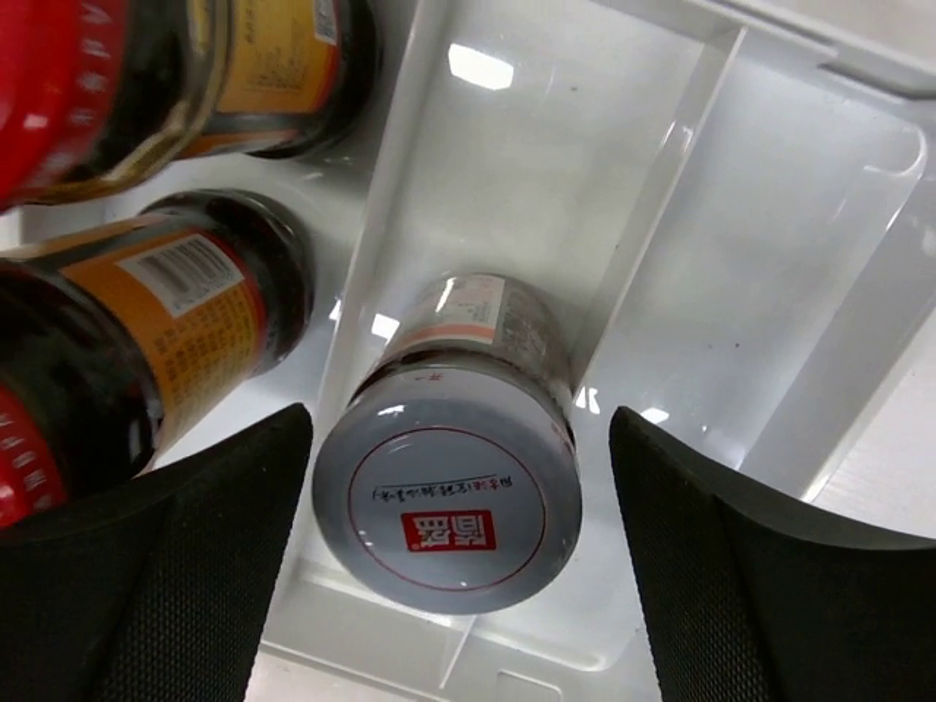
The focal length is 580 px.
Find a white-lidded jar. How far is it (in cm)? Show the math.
Position in the image: (446, 490)
Opposite edges: (318, 458), (570, 435)
Apparent size = √((570 − 318)² + (458 − 435)²) = 253 px
Physical size ≈ 5.5 cm
Distance from the camera = focal length × physical size ÷ apparent size = 580 × 5.5 ÷ 253 = 12.6 cm
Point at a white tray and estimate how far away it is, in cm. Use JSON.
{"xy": [712, 201], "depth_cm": 18.6}
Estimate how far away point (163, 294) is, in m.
0.133
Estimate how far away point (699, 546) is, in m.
0.088
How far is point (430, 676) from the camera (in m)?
0.246
